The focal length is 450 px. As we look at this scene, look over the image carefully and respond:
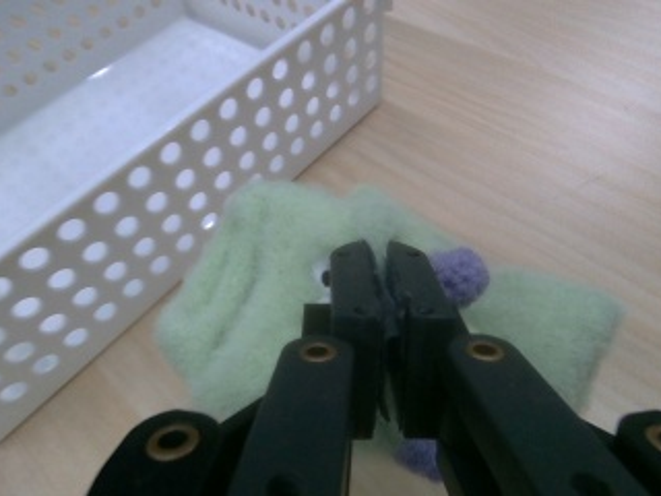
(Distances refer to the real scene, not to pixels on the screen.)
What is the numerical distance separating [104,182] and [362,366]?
0.122 m

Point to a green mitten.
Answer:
(257, 280)

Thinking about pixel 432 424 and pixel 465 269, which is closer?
pixel 432 424

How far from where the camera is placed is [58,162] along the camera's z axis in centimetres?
28.3

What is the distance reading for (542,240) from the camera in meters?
0.214

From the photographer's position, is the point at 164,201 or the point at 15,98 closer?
the point at 164,201

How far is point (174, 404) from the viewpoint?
0.191 m

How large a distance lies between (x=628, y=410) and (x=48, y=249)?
0.723 ft

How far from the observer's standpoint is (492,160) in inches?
9.60

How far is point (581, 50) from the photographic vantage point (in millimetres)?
285

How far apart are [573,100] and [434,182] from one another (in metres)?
0.104

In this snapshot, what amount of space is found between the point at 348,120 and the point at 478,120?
76 mm

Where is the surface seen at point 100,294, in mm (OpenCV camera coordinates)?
(-95, 19, 185)

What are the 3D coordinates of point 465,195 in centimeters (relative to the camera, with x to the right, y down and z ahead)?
(7.0, -2.7, 23.3)

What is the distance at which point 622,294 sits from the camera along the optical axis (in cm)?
19.5

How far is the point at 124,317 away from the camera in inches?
8.07

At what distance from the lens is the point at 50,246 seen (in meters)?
0.154

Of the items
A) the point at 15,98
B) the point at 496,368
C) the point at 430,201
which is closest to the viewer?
the point at 496,368
